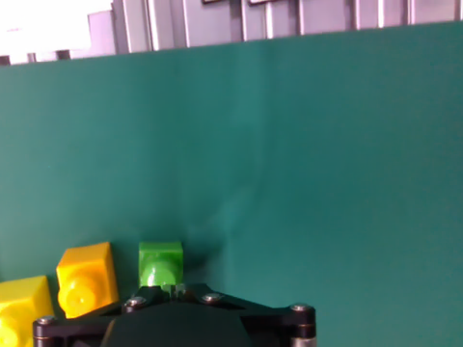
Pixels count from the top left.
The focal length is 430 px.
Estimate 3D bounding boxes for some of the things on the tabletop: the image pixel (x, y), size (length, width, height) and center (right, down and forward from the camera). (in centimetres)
yellow toy block: [86, 276], [3.4, 3.2, 5.7], [-9.5, 6.9, 28.3] cm
green toy block: [159, 263], [2.9, 2.1, 3.9], [-4.9, 6.0, 30.0] cm

